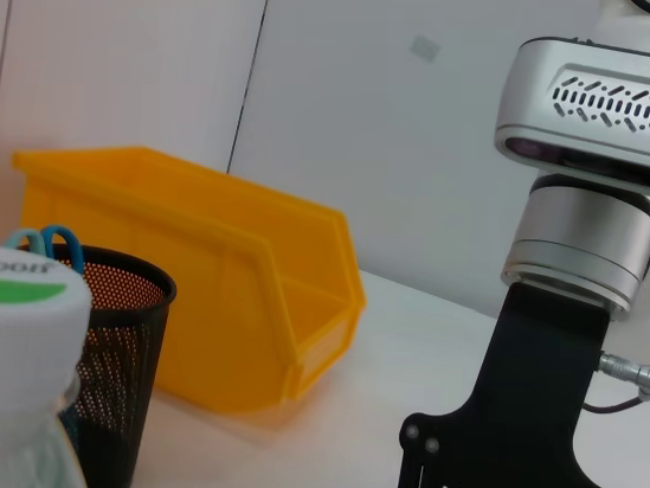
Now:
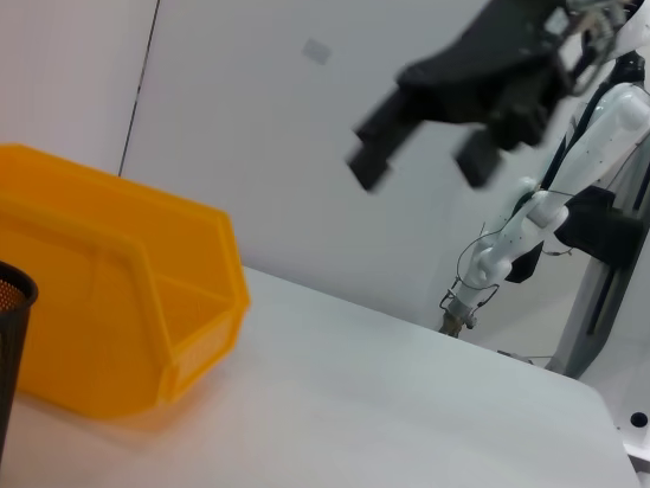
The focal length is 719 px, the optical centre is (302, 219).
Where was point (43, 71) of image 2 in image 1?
[160, 75]
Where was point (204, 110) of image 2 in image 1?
[310, 111]
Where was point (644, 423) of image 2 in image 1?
out of view
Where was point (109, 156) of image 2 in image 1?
[217, 156]
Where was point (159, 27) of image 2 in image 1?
[267, 30]
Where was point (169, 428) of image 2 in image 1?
[291, 426]
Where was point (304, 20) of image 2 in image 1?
[413, 17]
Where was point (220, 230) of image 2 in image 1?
[337, 230]
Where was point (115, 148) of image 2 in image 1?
[224, 149]
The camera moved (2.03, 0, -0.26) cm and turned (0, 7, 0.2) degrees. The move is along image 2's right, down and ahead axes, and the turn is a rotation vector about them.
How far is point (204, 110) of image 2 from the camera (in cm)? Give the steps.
Same point in image 1: (310, 111)
Lens distortion: small
Corrected for the turn = (310, 111) rotated by (0, -7, -0.2) degrees = (221, 110)
Disparity in x = 221 - 204 = 17 px
Pixels from centre = 221 - 302 = -81 px
Depth = (focal length · move right - pixels from centre · move ahead) / disparity = (719 · 2.03 - (-81) · (-0.26)) / 17 = (1459.57 - 21.06) / 17 = 1438.51 / 17 = 84.6 cm
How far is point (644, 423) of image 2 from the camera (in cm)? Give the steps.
Same point in image 1: out of view, so can't triangulate
Depth ≈ 198.1 cm
